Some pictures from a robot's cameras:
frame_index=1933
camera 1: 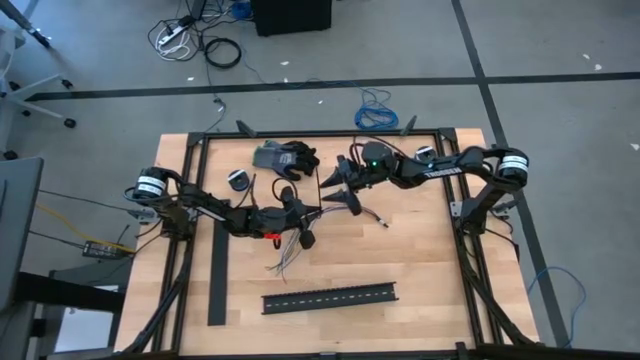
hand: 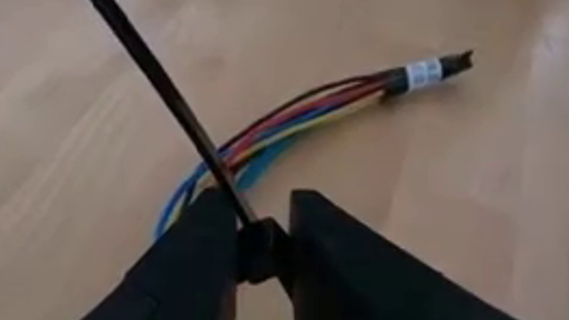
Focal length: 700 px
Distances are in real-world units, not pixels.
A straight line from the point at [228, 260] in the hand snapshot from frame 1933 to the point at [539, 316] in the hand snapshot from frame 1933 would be 7.2 inches long.
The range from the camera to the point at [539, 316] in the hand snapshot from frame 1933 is 9.3 inches.
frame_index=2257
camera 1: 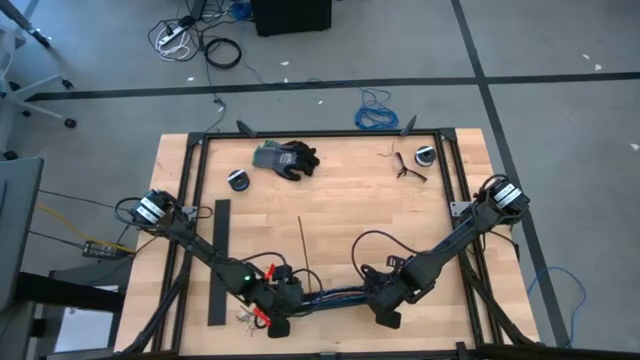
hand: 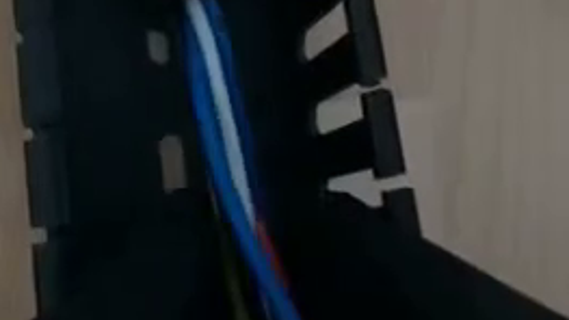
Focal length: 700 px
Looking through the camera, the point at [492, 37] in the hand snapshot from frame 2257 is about 6.4 inches away.
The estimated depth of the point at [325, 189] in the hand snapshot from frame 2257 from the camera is 4.7 inches.
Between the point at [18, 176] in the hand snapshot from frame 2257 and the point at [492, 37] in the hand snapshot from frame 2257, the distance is 4.2 inches.
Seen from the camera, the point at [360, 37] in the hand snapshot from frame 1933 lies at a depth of 14.0 inches.
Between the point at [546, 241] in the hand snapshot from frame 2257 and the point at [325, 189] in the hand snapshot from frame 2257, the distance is 2.5 inches.
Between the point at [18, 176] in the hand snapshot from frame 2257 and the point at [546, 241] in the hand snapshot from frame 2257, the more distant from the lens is the point at [546, 241] in the hand snapshot from frame 2257.
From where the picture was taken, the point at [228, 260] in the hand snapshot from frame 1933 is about 3.2 inches away.
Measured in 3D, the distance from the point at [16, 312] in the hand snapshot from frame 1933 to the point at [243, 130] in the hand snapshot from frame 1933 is 4.6 inches.
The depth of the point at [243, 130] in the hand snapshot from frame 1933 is 11.5 inches.
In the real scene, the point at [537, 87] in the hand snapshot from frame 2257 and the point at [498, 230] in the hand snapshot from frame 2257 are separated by 1.3 inches, point to point.
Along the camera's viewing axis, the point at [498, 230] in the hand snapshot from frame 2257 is 6.1 inches out.
